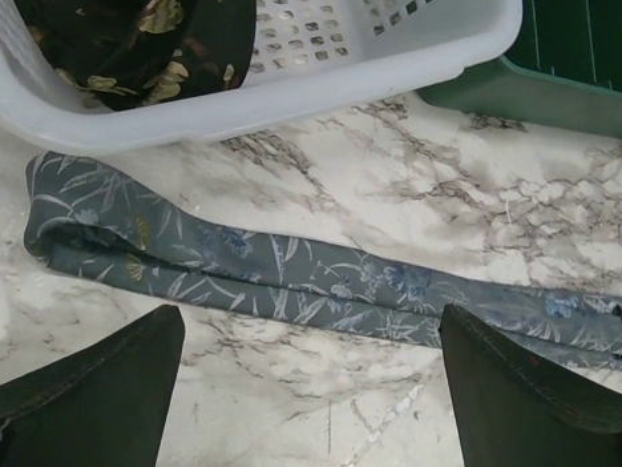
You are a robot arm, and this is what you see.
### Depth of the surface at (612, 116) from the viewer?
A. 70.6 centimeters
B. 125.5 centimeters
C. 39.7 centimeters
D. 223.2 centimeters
C. 39.7 centimeters

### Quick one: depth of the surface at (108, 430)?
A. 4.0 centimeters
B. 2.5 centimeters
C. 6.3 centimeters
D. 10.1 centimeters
D. 10.1 centimeters

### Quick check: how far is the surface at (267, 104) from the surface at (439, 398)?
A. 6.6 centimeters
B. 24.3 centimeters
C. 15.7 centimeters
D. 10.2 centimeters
B. 24.3 centimeters

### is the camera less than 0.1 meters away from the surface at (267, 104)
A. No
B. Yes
A. No

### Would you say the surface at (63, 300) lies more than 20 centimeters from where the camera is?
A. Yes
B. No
A. Yes

